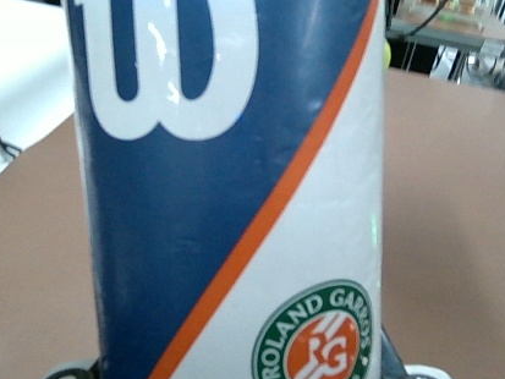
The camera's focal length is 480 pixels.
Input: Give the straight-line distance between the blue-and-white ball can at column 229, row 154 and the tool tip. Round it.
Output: The separation between the fingertips and the blue-and-white ball can at column 229, row 154 measures 0.10 m.
